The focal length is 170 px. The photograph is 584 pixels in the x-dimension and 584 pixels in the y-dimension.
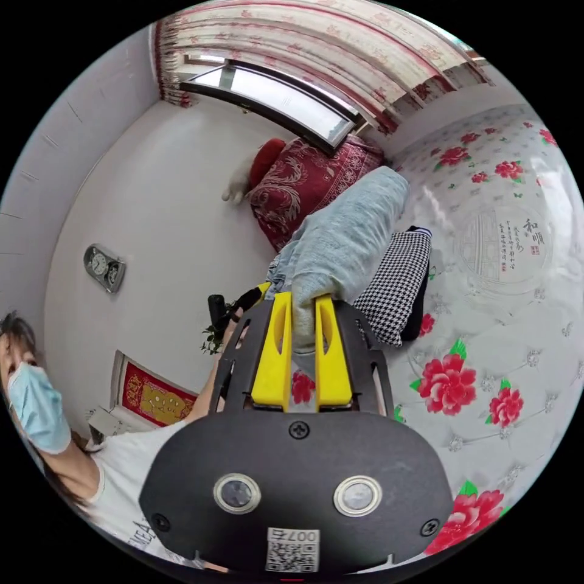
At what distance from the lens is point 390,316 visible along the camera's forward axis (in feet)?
0.934

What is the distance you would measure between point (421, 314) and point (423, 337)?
5.2cm

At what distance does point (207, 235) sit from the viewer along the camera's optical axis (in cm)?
93.7

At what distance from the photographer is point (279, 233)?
965 mm

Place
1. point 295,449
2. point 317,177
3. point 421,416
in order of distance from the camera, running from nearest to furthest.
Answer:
point 295,449 → point 421,416 → point 317,177

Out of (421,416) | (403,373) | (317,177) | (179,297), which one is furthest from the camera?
(179,297)

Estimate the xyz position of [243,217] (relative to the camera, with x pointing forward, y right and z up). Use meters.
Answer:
(0.990, -0.316, 0.515)

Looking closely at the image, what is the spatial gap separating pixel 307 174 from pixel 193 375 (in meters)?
1.421

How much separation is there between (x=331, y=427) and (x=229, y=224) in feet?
3.716

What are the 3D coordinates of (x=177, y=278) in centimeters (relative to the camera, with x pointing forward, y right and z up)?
(90.2, -71.1, 11.9)

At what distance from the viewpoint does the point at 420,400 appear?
0.799 ft

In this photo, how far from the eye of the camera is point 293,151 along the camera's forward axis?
0.675 metres

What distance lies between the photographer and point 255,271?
3.537 ft

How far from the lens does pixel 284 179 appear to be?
27.55 inches

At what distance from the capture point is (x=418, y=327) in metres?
0.322

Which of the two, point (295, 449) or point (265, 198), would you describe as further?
point (265, 198)

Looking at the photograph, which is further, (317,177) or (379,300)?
(317,177)

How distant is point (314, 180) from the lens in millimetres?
718

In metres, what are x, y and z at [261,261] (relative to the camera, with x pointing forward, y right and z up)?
(1.081, -0.203, 0.237)

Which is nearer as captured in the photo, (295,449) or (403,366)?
(295,449)

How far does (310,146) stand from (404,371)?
104.5 centimetres

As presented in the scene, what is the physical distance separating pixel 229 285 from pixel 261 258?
0.270 m

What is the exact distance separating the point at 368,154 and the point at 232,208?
0.929 meters
